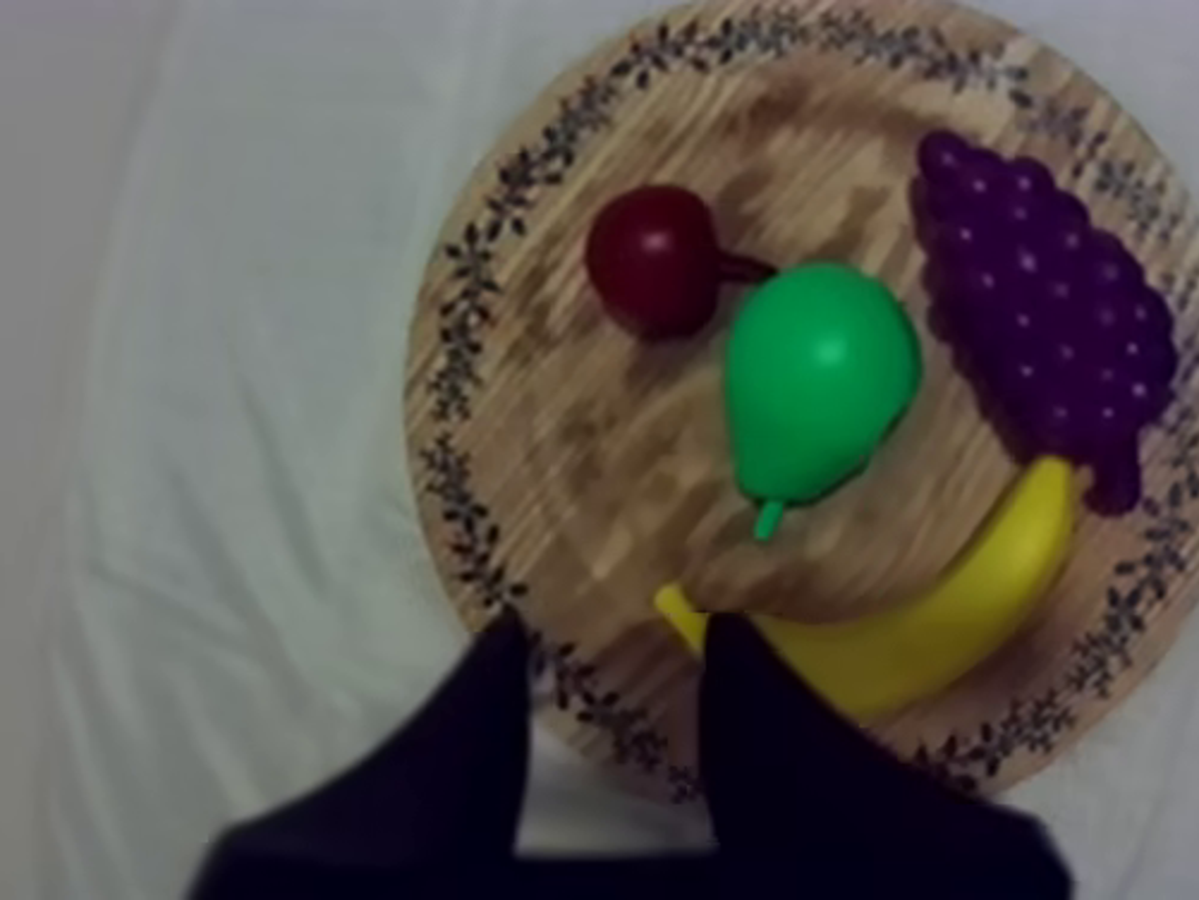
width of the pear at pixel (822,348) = 7 cm.
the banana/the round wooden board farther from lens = The round wooden board.
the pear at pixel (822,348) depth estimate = 28 cm.
